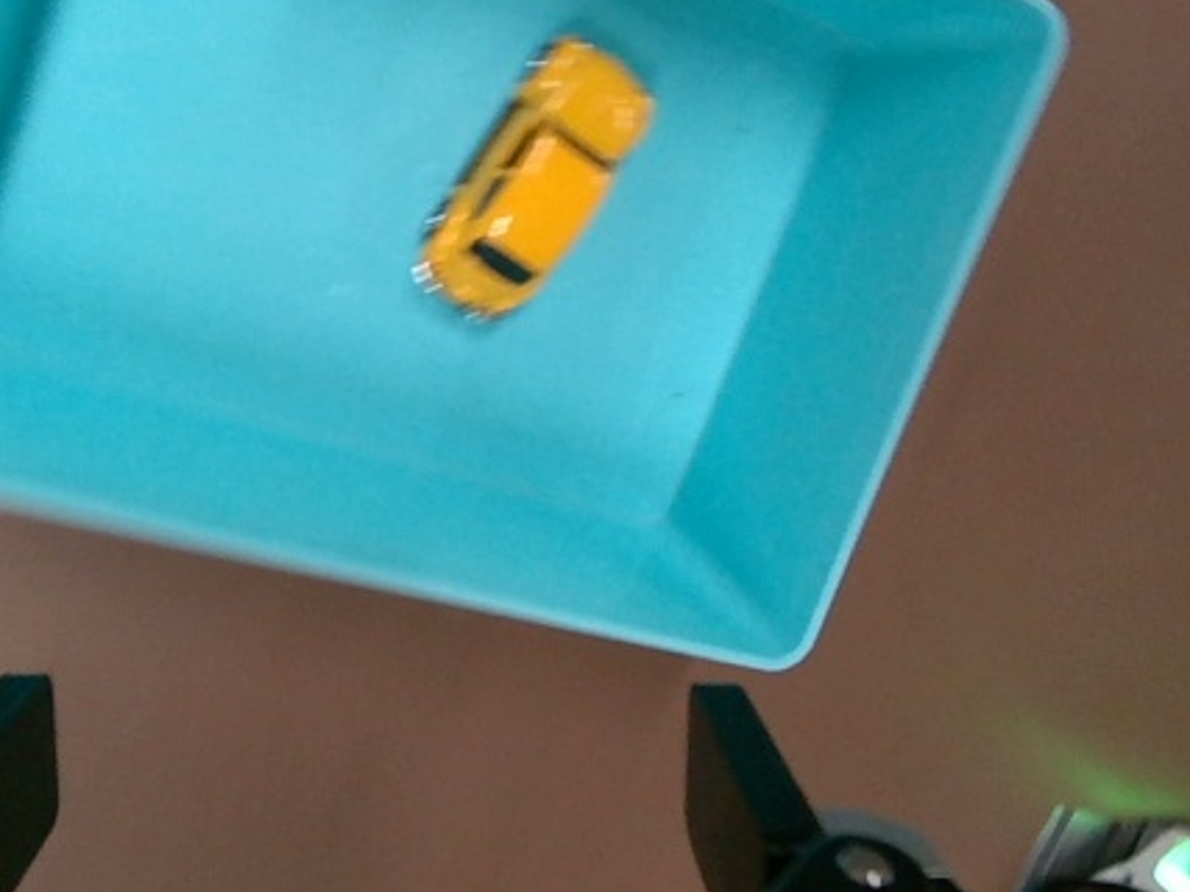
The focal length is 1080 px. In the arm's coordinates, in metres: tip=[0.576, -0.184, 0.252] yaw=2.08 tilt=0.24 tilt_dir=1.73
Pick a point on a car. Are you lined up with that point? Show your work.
Car: pixel (530, 193)
Spot straight below the gripper: (268, 343)
Error right in the picture ≈ 0.092 m
Error up in the picture ≈ 0.056 m
Picture right, in the arm's axes = (cos(yaw), sin(yaw)) = (cos(2.08), sin(2.08)) = (-0.487, 0.873)
Picture up, in the arm's axes = (-sin(yaw), cos(yaw)) = (-0.873, -0.487)
Move = error right × picture right + error up × picture up = 0.092 × (-0.487, 0.873) + 0.056 × (-0.873, -0.487) = (-0.094, 0.053) m
Target = tip + move = (0.576, -0.184) + (-0.094, 0.053) = (0.482, -0.131) m
Distance to move = √((-0.094)² + 0.053²) = 0.108 m
Lined up (within 0.02 m)? 0.108 ≥ 0.02, so no
